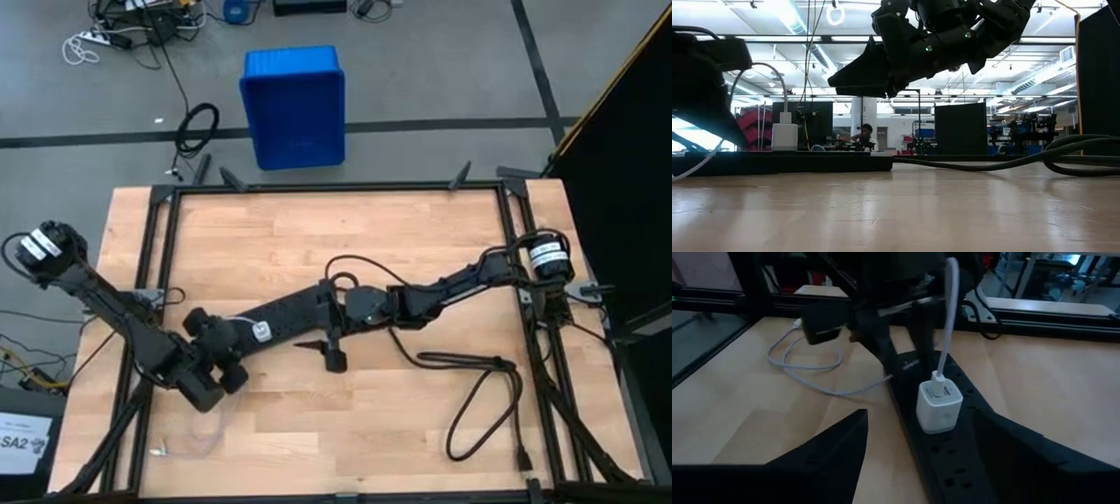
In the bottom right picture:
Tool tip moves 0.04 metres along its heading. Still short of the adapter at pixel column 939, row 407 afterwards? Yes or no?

yes

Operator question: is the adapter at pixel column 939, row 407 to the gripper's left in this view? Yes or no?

no

